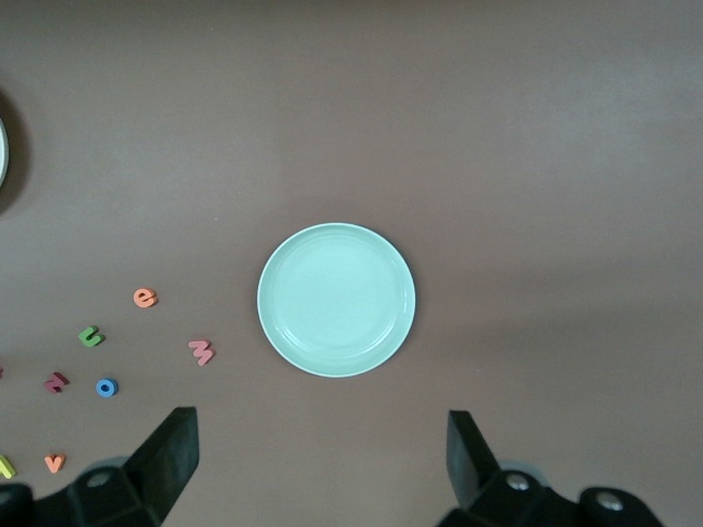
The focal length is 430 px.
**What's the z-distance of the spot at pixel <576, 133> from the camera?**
I'd say 525 millimetres.

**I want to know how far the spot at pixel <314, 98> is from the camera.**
I'd estimate 525 millimetres.

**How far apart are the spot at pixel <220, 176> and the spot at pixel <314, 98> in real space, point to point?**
~154 millimetres

